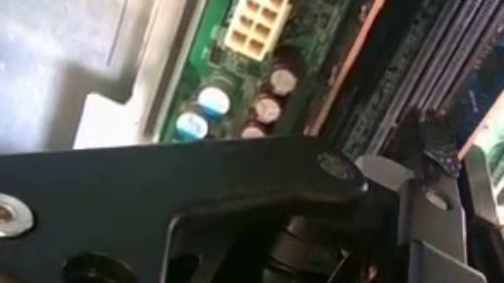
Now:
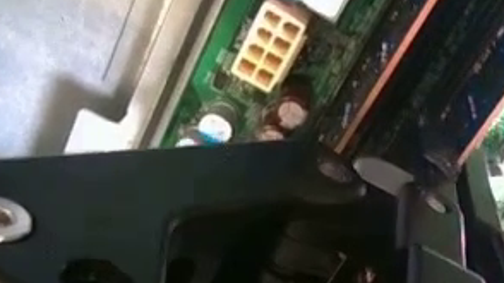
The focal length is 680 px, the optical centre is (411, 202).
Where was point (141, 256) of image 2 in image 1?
on the gripper
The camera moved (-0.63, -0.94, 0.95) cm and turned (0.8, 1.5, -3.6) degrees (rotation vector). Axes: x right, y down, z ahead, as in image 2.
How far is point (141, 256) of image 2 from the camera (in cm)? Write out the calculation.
Match in image 1: it moves with the camera, so can't triangulate
Depth by eye ≈ 7.5 cm
